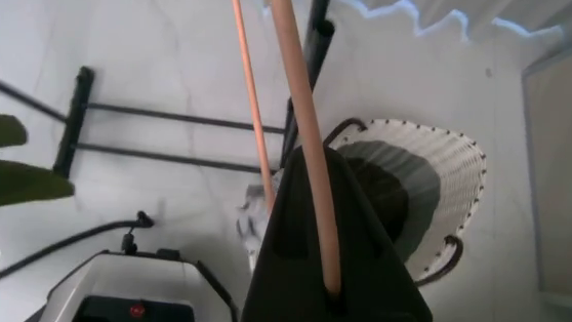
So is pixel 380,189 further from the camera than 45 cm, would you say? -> yes
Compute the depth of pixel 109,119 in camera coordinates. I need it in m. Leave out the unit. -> 1.117
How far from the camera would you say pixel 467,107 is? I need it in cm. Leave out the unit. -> 119.1
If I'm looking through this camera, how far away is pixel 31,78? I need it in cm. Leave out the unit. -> 112.7
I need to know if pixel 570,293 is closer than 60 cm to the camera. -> no
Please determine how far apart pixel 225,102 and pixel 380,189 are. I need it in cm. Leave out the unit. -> 59.8
